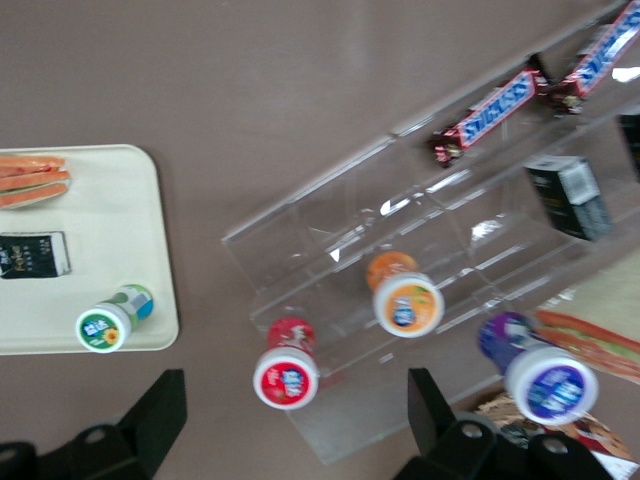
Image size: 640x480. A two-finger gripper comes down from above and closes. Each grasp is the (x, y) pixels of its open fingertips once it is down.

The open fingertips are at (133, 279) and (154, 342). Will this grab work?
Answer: No

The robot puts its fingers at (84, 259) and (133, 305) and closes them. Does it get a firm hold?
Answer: No

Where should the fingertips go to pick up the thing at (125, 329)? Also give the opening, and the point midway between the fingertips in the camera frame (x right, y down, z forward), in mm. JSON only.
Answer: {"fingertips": [[91, 295], [137, 342]], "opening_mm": 75, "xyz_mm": [-246, 93, 450]}

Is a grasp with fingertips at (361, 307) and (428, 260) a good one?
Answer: Yes

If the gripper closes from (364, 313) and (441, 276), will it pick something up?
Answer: Yes

